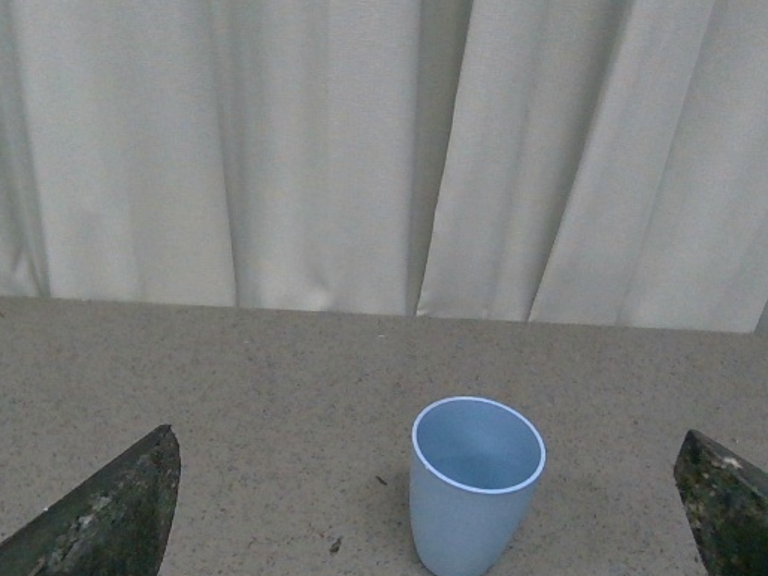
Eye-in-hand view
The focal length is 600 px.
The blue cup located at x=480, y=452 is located 31.1 cm from the end effector's fingertips.
